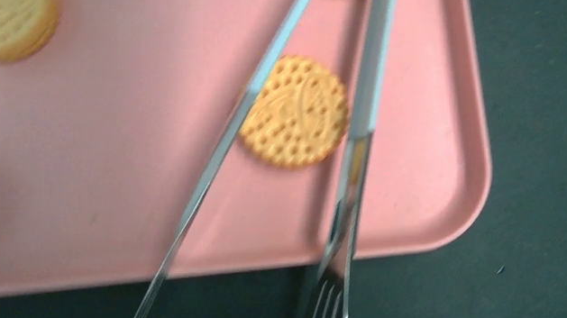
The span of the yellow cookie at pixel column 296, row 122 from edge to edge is 3.8 cm.
